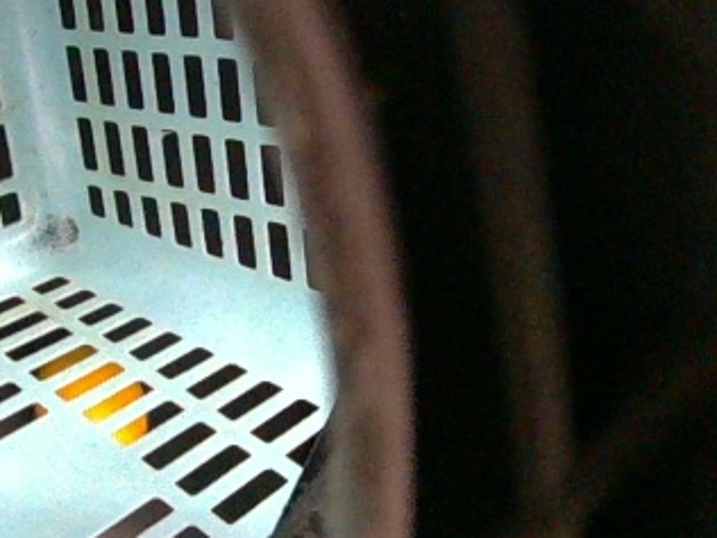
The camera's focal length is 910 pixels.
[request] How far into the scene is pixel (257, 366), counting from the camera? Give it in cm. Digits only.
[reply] 29.0
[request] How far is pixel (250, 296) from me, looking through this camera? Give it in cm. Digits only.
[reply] 30.8
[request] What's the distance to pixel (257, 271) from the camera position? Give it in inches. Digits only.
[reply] 12.3
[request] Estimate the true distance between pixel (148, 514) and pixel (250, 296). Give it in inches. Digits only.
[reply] 3.4
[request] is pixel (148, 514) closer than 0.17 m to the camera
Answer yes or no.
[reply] No.
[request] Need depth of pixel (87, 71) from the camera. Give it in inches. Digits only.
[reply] 12.5
